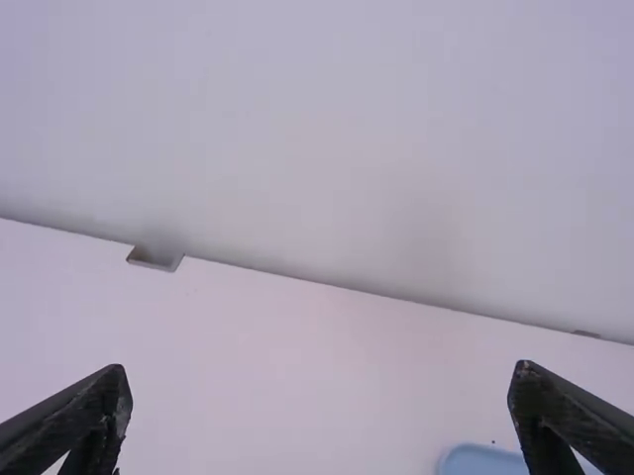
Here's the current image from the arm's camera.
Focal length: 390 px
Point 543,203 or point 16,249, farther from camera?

point 16,249

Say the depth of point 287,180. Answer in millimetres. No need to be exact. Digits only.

432

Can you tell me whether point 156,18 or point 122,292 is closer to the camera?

point 156,18

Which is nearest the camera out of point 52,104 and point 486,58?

point 486,58

